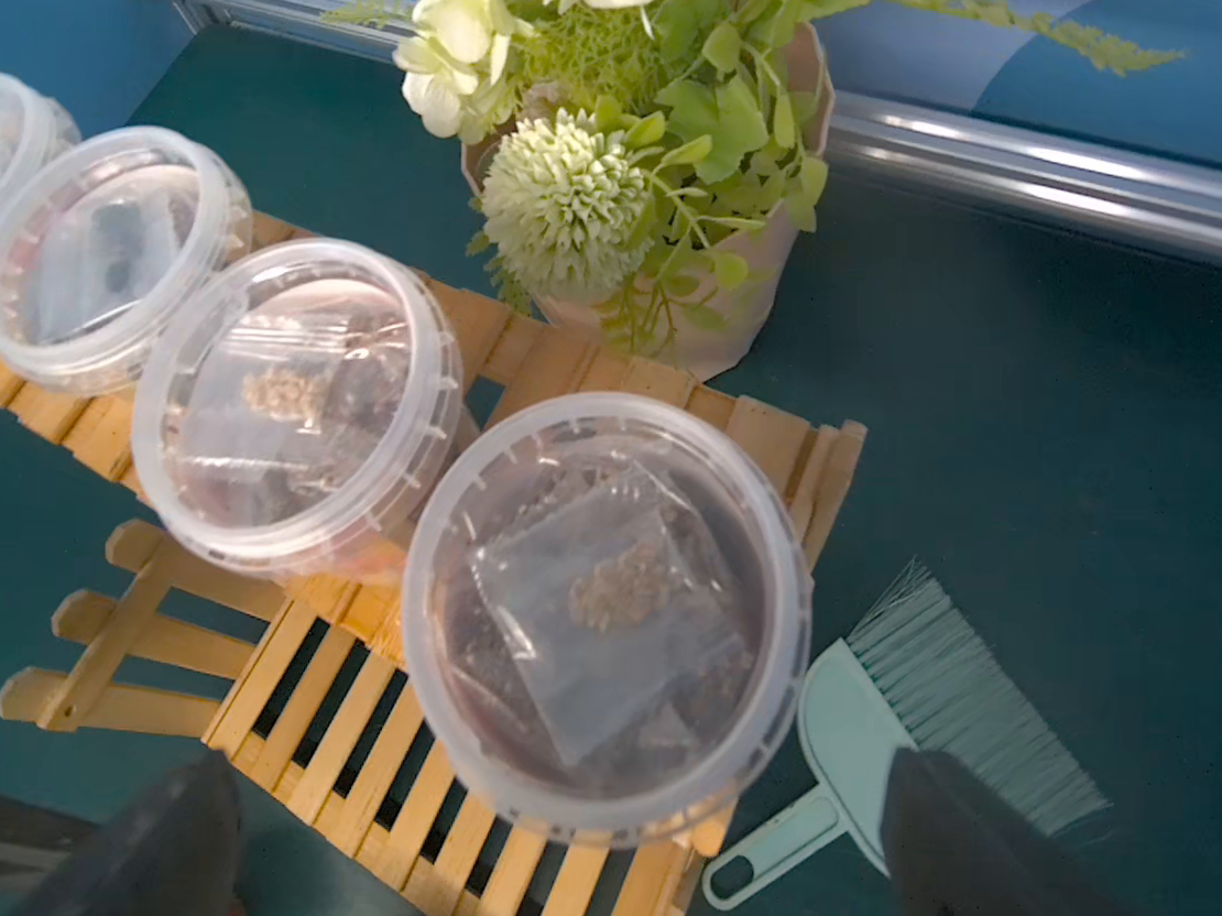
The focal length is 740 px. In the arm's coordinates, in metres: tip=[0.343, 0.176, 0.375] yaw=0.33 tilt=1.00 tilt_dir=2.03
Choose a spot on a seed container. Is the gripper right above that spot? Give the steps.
Seed container: pixel (608, 612)
Spot straight below the gripper: (577, 813)
Offset right in the image ≈ 0.005 m
Offset up in the image ≈ 0.029 m
Image right, in the arm's axes = (cos(yaw), sin(yaw)) = (cos(0.33), sin(0.33)) = (0.946, 0.324)
Image up, in the arm's axes = (-sin(yaw), cos(yaw)) = (-0.324, 0.946)
Move = offset right × image right + offset up × image up = 0.005 × (0.946, 0.324) + 0.029 × (-0.324, 0.946) = (-0.005, 0.029) m
Target = tip + move = (0.343, 0.176) + (-0.005, 0.029) = (0.338, 0.205) m
Distance to move = √((-0.005)² + 0.029²) = 0.029 m
Lined up (within 0.02 m)? 0.029 ≥ 0.02, so no
